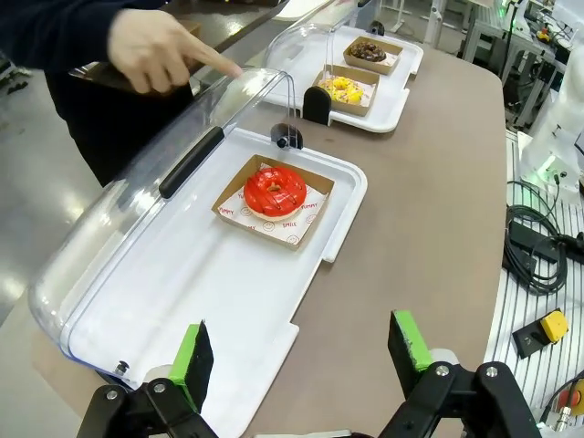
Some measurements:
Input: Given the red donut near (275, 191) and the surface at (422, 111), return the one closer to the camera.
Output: the red donut near (275, 191)
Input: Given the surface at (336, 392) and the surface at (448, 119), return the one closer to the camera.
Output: the surface at (336, 392)
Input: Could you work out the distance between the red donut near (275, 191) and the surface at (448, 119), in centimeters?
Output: 44.9 centimeters
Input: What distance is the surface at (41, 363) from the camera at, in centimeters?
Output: 35.7 centimeters
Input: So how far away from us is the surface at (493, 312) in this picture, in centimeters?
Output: 41.1 centimeters
